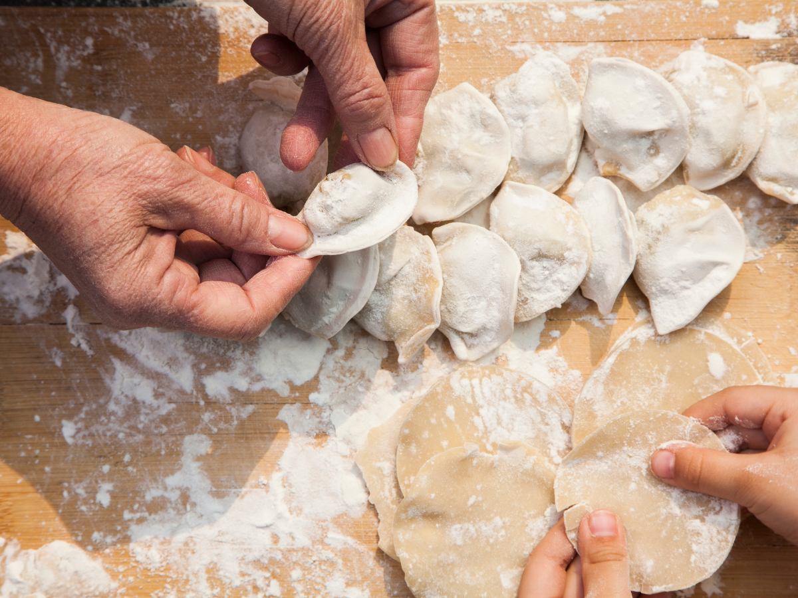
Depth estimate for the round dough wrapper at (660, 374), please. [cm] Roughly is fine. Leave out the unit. 28
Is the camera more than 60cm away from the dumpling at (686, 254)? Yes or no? No.
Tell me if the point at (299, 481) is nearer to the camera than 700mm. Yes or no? Yes.
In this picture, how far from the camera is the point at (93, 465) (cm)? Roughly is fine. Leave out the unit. 28
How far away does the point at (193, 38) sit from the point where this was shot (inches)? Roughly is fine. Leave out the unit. 11
